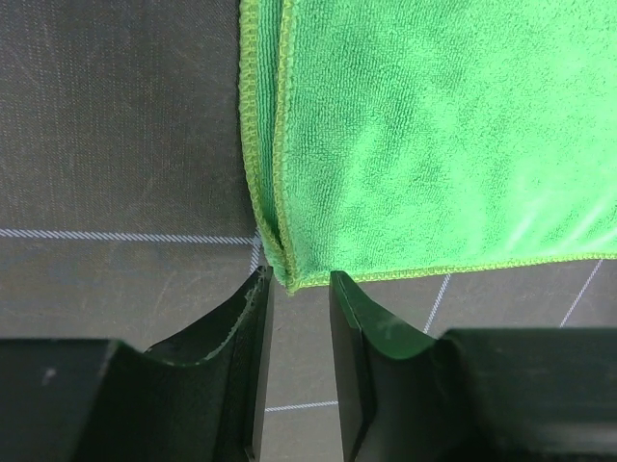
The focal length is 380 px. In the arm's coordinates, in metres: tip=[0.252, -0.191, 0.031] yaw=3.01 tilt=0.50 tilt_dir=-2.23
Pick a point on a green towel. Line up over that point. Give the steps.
Green towel: pixel (427, 137)
Going straight down, the gripper lands at: (293, 264)
Error right in the picture ≈ 0.057 m
Error up in the picture ≈ 0.050 m
Picture right, in the arm's axes = (cos(yaw), sin(yaw)) = (cos(3.01), sin(3.01)) = (-0.991, 0.131)
Picture up, in the arm's axes = (-sin(yaw), cos(yaw)) = (-0.131, -0.991)
Move = error right × picture right + error up × picture up = 0.057 × (-0.991, 0.131) + 0.050 × (-0.131, -0.991) = (-0.063, -0.042) m
New position = tip + move = (0.252, -0.191) + (-0.063, -0.042) = (0.189, -0.233) m
Length of the move = √((-0.063)² + (-0.042)²) = 0.076 m
Lined up to begin with (within 0.02 m)? 0.076 ≥ 0.02, so no
